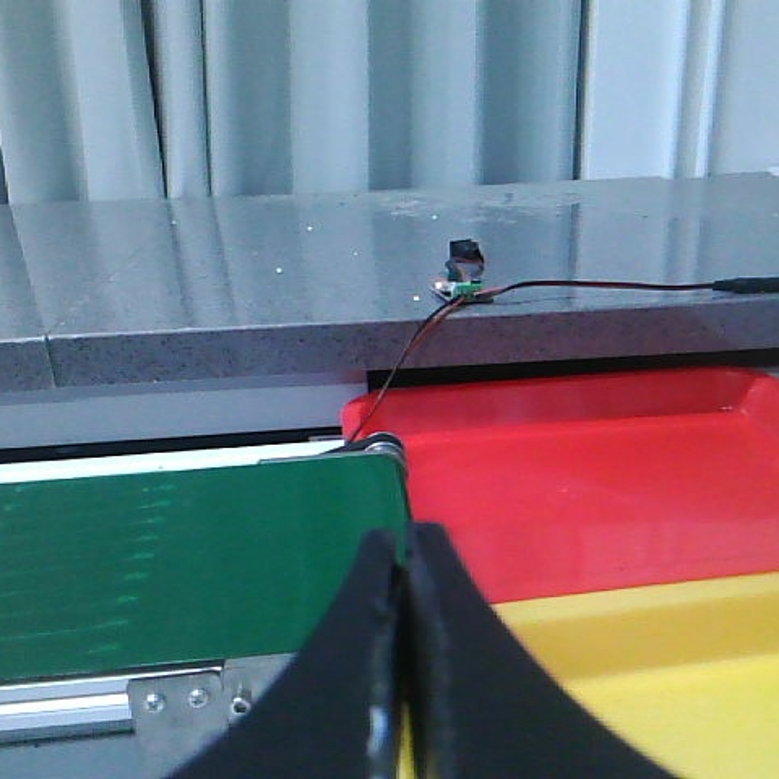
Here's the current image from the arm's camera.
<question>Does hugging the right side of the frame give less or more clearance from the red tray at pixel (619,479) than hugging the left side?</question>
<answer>less</answer>
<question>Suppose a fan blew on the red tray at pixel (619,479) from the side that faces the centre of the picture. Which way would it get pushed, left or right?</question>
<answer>right</answer>
